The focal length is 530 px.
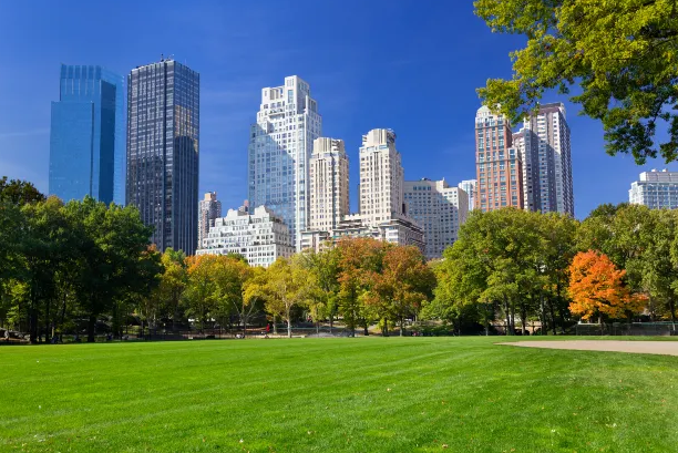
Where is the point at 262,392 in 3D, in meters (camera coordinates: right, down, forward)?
(-1.85, 4.00, 12.78)

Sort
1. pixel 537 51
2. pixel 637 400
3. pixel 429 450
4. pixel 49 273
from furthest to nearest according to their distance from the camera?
1. pixel 49 273
2. pixel 537 51
3. pixel 637 400
4. pixel 429 450

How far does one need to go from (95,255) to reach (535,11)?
53085 mm

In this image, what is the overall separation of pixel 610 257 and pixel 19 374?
180 feet

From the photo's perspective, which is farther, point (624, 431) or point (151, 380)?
point (151, 380)

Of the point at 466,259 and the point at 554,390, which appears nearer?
the point at 554,390

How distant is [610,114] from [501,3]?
4522 mm

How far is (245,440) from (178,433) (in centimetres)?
126

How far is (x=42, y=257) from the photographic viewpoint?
51.5 metres

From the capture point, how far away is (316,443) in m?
8.36

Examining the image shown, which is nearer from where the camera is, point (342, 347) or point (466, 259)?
point (342, 347)

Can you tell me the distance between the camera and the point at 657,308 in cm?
6022

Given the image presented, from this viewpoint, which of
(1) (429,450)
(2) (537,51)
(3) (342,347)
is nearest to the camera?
(1) (429,450)

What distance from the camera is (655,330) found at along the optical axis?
158 ft

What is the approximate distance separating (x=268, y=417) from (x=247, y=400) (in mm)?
1795

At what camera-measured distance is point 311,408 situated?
429 inches

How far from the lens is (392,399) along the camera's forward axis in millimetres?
11780

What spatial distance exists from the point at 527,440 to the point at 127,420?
23.3 ft

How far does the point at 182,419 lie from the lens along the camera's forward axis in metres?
9.94

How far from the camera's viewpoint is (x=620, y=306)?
5198 centimetres

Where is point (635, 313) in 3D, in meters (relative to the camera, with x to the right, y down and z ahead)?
(32.34, 9.56, 58.08)

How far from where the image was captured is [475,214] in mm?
61839

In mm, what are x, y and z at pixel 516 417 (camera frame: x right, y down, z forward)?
(3370, 3613, 10069)
